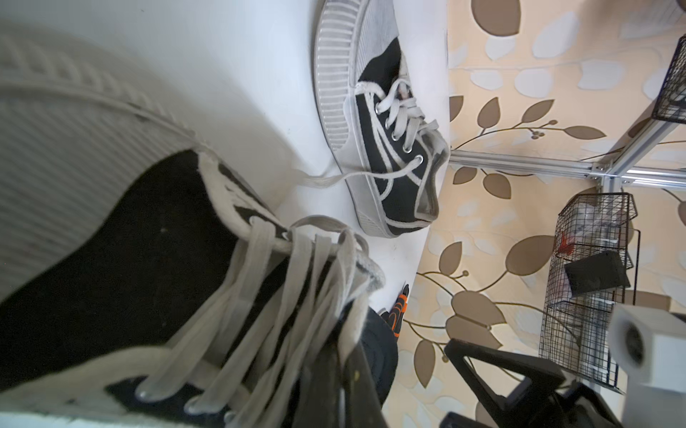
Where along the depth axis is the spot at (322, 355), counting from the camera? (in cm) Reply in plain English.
The distance from the camera to the spot at (322, 355) is 8.0 cm.

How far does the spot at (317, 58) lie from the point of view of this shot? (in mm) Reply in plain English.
From the lens, the spot at (317, 58) is about 165 mm away.

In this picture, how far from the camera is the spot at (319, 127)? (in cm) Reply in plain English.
The range from the camera to the spot at (319, 127) is 19.6 cm.

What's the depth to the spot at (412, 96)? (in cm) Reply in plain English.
The spot at (412, 96) has a depth from the camera of 21.9 cm.

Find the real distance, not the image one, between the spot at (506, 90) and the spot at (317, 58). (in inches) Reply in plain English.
Measured point to point, the spot at (506, 90) and the spot at (317, 58) are 23.4 in apart.

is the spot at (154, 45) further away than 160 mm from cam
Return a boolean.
False

